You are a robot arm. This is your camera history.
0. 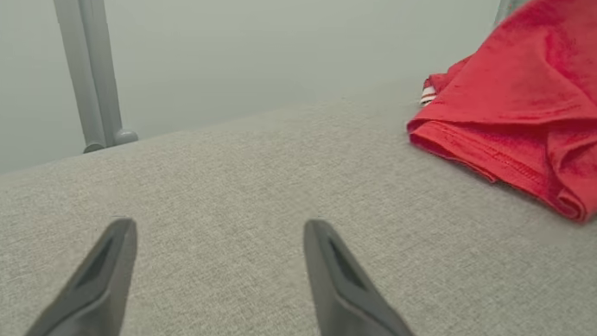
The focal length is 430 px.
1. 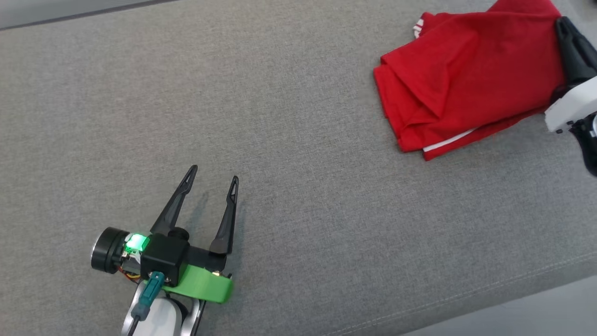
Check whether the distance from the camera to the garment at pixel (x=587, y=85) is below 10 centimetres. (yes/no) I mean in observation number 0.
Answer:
No.
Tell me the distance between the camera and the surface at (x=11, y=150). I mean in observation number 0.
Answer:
56.5 centimetres.
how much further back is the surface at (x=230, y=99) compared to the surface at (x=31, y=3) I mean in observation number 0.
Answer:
28.4 centimetres.
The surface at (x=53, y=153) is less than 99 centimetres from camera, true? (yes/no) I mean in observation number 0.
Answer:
Yes.
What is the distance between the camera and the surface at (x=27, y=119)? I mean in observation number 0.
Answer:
56.7 centimetres.
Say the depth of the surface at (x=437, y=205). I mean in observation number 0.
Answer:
29.1 centimetres.
